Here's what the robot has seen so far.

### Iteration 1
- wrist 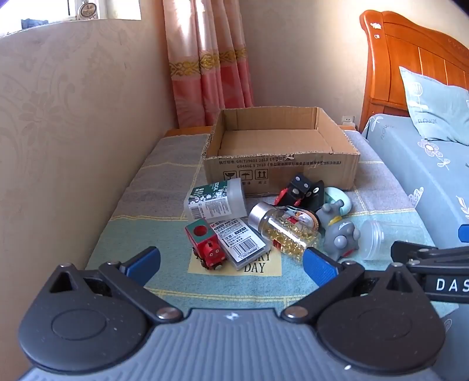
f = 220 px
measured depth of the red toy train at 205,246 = 0.247 m

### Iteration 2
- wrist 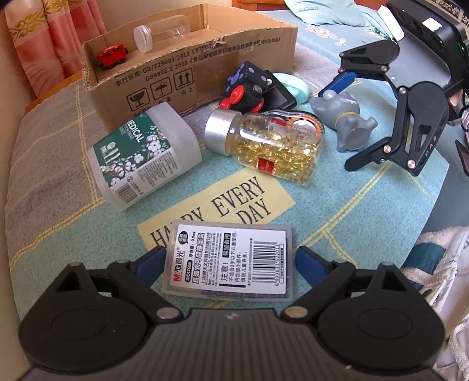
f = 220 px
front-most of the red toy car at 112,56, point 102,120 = point 102,120
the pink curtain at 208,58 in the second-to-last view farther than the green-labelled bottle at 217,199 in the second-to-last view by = 0.264 m
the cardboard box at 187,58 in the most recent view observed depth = 0.170 m
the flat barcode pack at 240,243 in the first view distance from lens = 0.284 m
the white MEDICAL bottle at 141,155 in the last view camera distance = 0.145 m
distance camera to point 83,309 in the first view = 0.052 m
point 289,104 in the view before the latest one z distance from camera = 1.155 m
